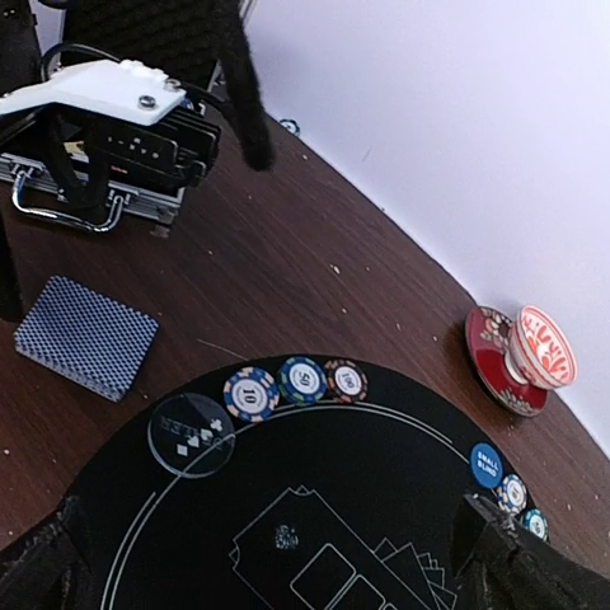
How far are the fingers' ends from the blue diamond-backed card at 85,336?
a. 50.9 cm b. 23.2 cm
b
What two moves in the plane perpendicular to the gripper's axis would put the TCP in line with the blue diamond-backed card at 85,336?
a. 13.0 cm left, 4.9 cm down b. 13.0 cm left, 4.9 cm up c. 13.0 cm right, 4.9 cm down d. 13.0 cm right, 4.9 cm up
a
